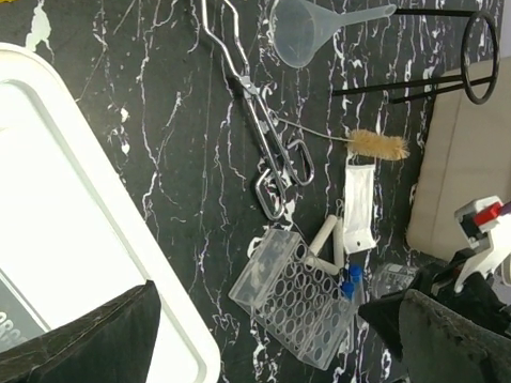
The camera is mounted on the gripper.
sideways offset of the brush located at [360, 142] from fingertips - 84 mm right
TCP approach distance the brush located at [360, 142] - 302 mm
